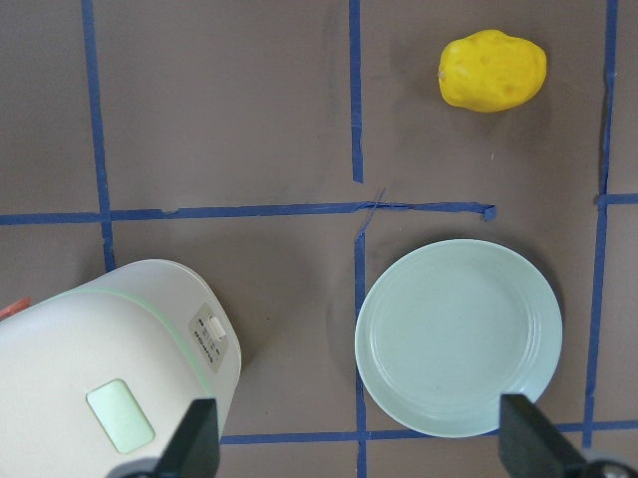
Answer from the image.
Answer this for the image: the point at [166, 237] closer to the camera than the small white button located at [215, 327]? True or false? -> false
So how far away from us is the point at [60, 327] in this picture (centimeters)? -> roughly 28.4 cm
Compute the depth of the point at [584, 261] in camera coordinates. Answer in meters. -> roughly 0.466 m
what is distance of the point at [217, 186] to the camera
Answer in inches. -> roughly 17.7 in
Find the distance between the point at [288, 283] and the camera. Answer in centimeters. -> roughly 46.6 cm
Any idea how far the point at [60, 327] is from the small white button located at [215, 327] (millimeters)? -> roughly 128 mm
